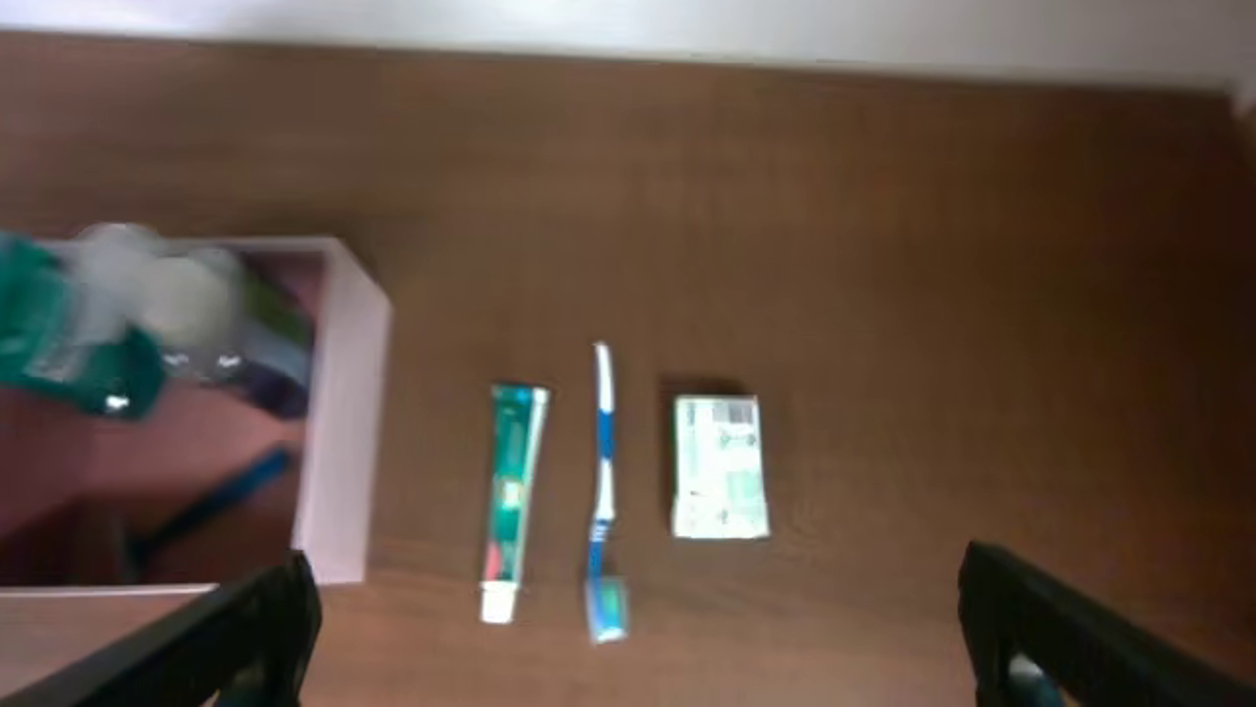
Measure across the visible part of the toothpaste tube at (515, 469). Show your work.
Real size ≈ 14.7 cm
Endpoints: (506, 622), (521, 385)
Apparent size = sqrt((521 - 506)^2 + (622 - 385)^2) = 237 px
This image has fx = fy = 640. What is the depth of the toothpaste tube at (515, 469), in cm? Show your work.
Depth = focal length * real size / apparent size = 640 * 14.7 / 237 = 39.7 cm
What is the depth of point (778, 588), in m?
0.397
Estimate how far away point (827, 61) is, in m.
0.524
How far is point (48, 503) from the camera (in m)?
0.389
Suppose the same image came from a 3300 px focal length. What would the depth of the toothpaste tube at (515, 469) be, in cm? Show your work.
Depth = focal length * real size / apparent size = 3300 * 14.7 / 237 = 204.7 cm
